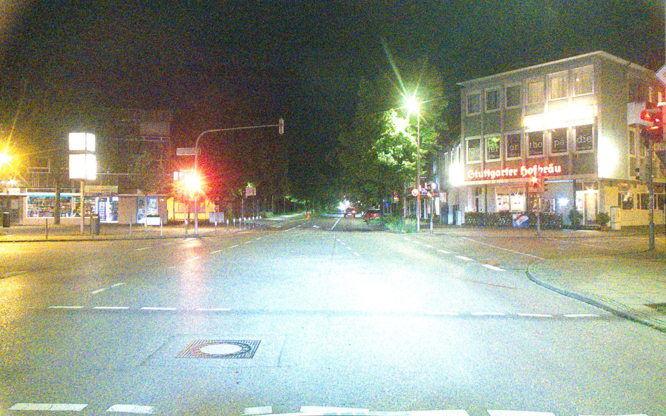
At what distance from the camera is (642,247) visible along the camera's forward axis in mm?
22263

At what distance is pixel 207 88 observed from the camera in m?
59.8

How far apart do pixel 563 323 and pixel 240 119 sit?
176 ft

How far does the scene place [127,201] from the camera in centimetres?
5214

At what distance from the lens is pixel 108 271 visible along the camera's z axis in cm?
1332

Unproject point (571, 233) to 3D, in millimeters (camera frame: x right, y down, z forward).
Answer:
(12894, 1542, 30974)

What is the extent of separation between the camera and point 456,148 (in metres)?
44.9

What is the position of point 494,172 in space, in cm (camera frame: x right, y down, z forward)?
(1076, -214, 3873)

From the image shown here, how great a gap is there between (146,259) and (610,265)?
42.4ft

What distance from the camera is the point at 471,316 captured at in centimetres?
821

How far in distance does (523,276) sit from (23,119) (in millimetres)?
38738

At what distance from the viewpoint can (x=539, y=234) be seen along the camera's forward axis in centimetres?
3034

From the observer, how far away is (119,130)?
44612 mm

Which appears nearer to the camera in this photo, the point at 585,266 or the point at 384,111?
the point at 585,266

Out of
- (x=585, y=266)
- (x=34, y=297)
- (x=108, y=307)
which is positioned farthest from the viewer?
(x=585, y=266)

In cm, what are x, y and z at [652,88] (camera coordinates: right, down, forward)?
(2196, -771, 3913)

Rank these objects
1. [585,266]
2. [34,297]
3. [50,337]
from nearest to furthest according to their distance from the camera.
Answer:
[50,337] → [34,297] → [585,266]

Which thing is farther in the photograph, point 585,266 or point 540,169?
point 540,169

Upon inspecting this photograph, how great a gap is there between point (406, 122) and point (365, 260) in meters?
23.6

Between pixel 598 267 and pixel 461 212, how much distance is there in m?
34.6

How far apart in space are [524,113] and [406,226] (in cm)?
1058

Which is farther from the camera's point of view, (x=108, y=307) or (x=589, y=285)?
(x=589, y=285)

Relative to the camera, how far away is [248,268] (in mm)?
14199
